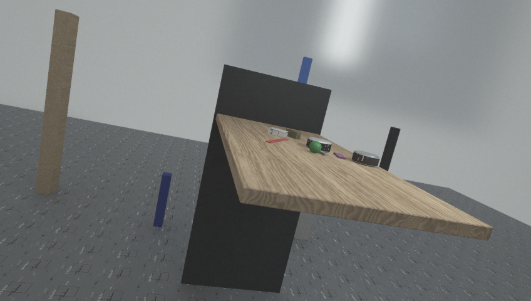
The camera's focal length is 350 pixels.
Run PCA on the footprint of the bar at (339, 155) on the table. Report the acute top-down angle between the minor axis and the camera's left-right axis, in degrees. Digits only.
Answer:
3
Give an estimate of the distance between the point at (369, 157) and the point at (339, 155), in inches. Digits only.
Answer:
4.1
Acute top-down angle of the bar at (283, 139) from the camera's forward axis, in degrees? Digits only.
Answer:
20
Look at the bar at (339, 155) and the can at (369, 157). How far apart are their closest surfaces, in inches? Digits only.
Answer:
0.8
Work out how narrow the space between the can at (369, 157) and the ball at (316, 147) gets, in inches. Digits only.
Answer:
4.4
